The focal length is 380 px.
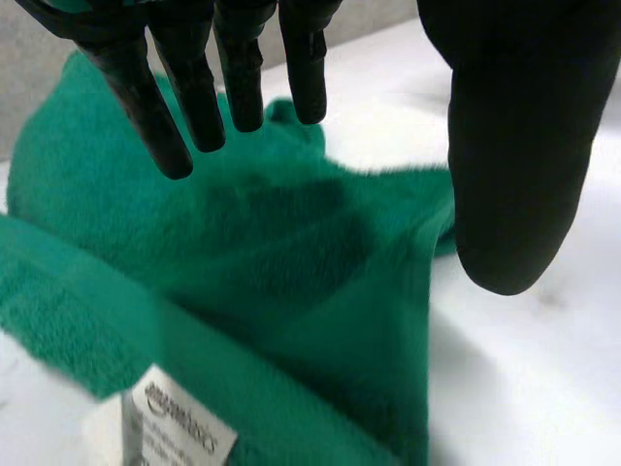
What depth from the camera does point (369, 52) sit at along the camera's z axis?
640mm

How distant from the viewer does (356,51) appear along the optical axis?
2.182ft

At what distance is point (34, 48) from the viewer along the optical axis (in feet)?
1.88

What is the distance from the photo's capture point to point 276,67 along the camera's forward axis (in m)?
0.71

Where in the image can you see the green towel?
(243,262)

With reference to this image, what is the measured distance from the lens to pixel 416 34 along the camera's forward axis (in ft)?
2.21

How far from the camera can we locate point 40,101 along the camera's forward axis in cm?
60.4
